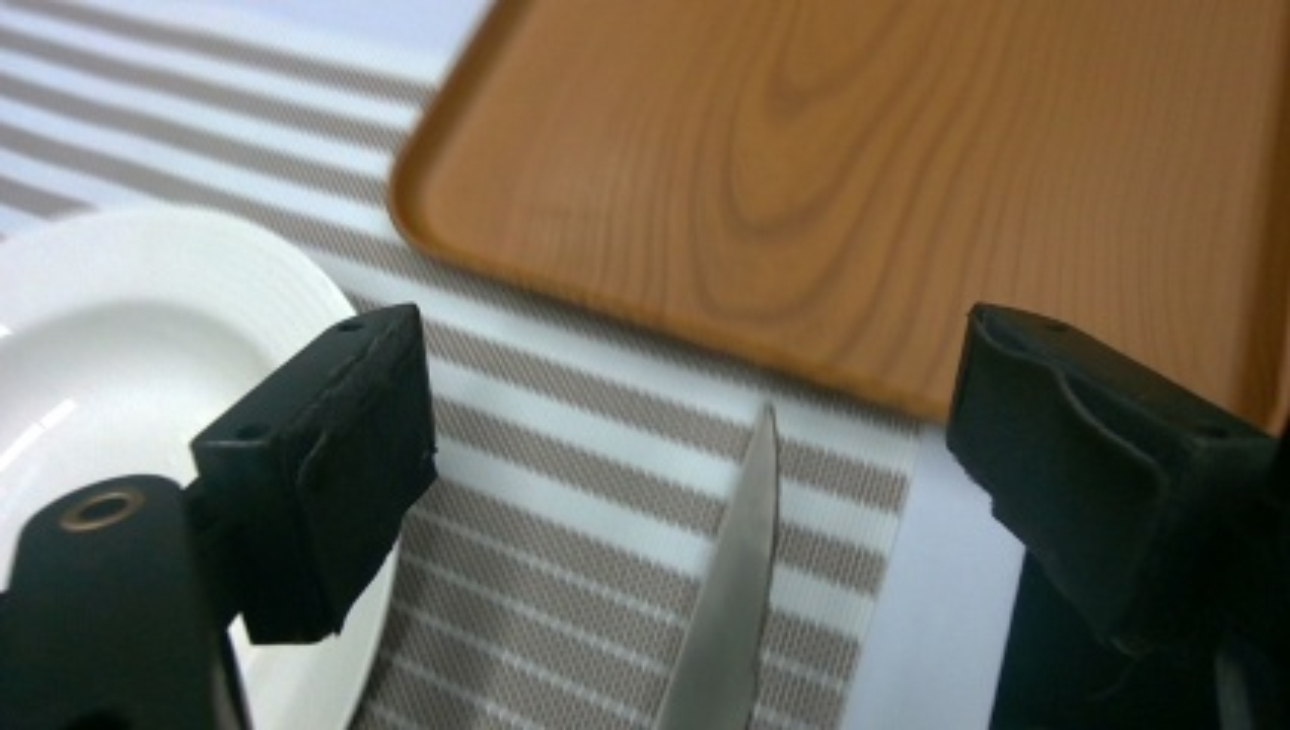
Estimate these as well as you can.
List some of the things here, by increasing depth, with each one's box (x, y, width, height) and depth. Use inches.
1. silver knife: [654, 405, 125, 325]; 6.5 in
2. striped placemat: [0, 0, 916, 727]; 7.2 in
3. white plate: [0, 207, 396, 520]; 8.3 in
4. brown wooden tray: [389, 0, 901, 429]; 8.4 in

